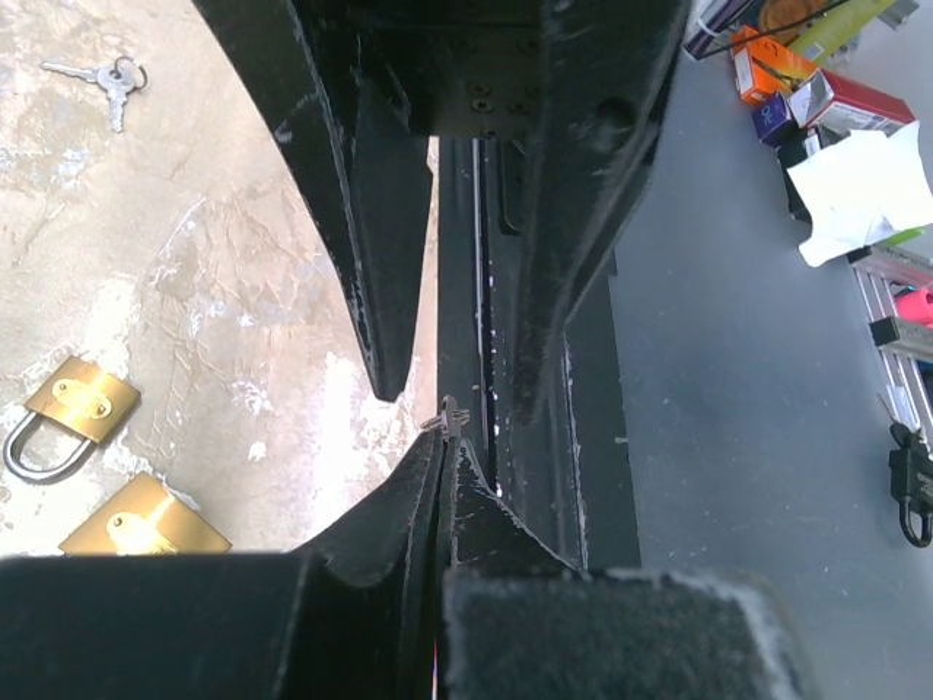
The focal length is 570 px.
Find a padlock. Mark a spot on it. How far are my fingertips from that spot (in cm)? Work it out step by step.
Where the fingertips would meet: pixel (444, 448), depth ≈ 14.8 cm
Padlock: pixel (85, 400), depth ≈ 26.9 cm
Forward = object depth − fingertip depth = 26.9 − 14.8 = 12.1 cm
Right of the fingertips ≈ -17.9 cm
Down from the fingertips ≈ -0.3 cm
Straight-line distance = √(forward² + right² + down²) = √(12.1² + (-17.9)² + (-0.3)²) = 21.6 cm
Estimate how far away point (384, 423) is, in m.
0.350
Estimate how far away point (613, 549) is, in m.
0.387
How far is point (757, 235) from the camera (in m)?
0.619
